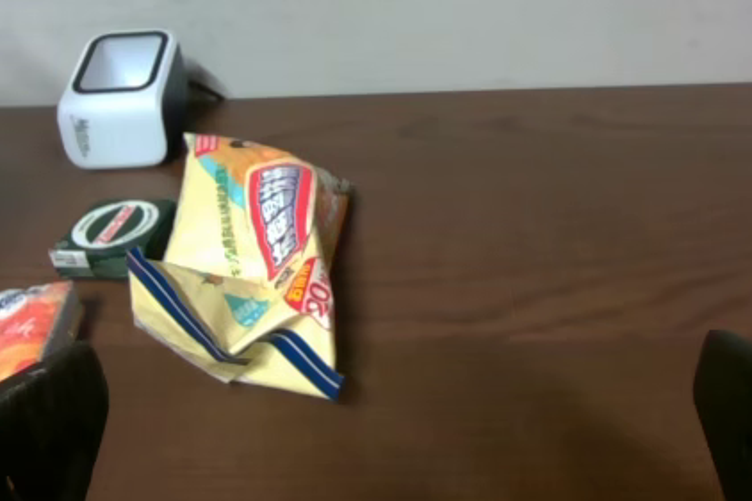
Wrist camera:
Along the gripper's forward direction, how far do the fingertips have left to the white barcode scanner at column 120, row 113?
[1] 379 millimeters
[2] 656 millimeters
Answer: [1]
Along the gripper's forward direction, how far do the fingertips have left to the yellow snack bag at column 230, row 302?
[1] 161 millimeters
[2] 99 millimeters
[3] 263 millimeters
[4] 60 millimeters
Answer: [1]
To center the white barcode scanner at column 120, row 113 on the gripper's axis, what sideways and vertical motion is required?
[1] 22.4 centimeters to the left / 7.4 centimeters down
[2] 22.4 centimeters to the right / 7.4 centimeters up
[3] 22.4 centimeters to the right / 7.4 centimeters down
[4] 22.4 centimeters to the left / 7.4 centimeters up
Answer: [1]
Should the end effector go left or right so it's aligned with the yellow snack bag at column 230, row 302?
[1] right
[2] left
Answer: [2]
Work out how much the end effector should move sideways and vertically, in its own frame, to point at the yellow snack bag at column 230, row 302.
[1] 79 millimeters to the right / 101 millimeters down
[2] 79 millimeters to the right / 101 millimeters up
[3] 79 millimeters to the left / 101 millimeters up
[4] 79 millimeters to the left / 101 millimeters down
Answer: [4]
